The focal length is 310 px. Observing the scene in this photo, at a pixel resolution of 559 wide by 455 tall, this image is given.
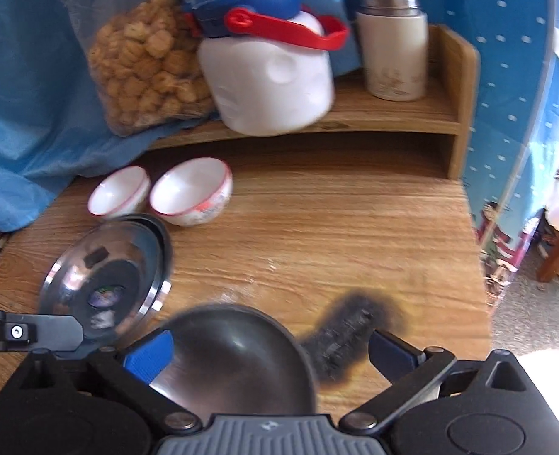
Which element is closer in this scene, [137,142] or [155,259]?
[155,259]

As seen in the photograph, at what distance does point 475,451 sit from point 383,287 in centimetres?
18.8

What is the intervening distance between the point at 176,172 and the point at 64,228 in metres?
0.218

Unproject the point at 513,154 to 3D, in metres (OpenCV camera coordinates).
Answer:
(0.288, -0.097, 0.291)

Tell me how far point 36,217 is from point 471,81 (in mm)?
645

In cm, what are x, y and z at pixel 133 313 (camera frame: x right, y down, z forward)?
(-12.0, 6.9, 22.3)

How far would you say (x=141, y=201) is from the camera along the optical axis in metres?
0.324

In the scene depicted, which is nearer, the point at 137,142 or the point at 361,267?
the point at 361,267

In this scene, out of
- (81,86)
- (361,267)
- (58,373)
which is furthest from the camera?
(81,86)

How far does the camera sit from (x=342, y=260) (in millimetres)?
245

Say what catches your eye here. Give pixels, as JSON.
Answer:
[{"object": "small steel bowl", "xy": [242, 359]}]

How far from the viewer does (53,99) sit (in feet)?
1.185

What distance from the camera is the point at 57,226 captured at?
1.275ft

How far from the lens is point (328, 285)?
232 millimetres

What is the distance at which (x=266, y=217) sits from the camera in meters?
0.297

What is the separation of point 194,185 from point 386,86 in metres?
0.225

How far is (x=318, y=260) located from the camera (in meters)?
0.250

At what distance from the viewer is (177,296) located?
25.5 centimetres
